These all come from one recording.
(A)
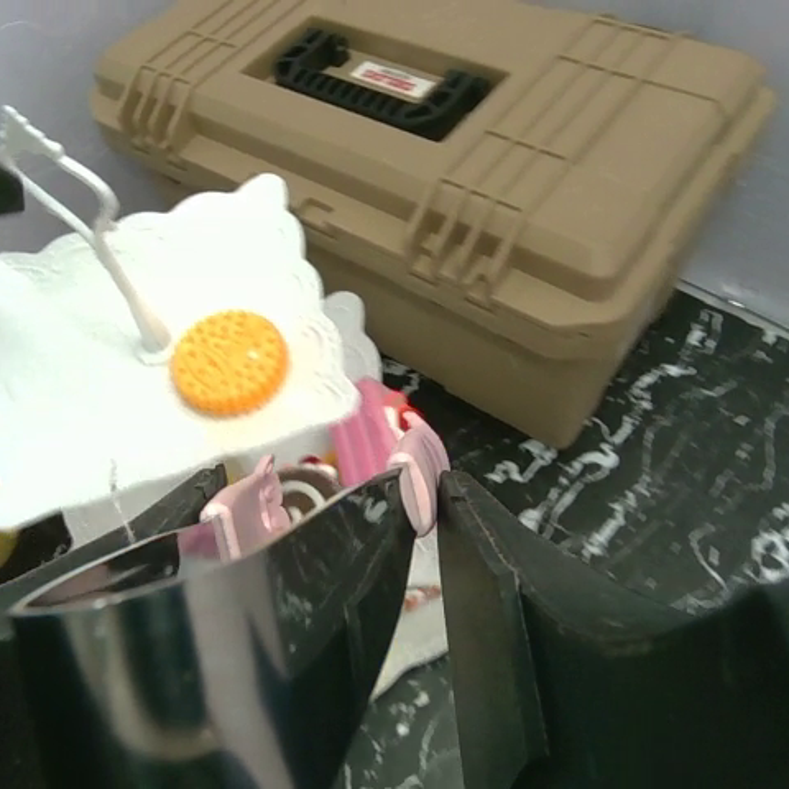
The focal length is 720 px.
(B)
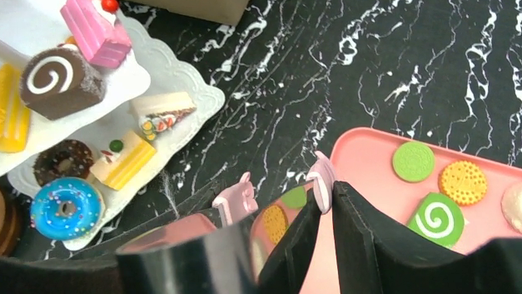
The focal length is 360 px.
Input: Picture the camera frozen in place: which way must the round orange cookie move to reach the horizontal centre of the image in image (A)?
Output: right
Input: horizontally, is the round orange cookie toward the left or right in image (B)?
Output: right
